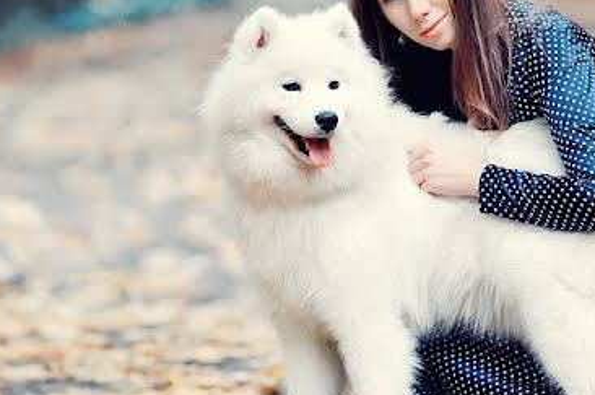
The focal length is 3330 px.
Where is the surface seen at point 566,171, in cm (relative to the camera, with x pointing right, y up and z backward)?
(66, 6, -817)

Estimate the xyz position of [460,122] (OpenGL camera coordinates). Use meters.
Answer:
(0.43, 0.20, -8.74)

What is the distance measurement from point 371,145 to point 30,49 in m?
30.5

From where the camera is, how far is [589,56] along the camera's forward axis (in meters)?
8.68

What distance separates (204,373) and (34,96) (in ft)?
61.9

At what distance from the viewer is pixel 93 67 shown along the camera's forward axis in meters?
35.3

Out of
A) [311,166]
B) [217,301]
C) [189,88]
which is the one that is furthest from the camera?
[189,88]

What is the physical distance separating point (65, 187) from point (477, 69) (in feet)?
47.7

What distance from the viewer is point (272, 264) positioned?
8.44 m

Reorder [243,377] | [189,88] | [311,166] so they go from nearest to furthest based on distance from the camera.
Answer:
[311,166]
[243,377]
[189,88]

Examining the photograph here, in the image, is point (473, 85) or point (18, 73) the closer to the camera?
point (473, 85)

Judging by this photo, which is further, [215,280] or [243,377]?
[215,280]

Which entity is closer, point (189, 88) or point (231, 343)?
point (231, 343)

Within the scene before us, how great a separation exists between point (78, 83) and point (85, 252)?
1445 cm

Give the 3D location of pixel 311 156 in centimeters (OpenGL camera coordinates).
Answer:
(3, 10, -809)

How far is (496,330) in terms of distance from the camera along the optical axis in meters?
8.55

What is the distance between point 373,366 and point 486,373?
38 cm

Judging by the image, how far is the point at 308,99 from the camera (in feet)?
26.2

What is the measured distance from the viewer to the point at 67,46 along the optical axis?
38750 mm

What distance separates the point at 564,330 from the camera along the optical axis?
26.8 feet

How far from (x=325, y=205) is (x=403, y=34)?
86cm

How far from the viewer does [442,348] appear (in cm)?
871

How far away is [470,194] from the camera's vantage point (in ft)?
27.3
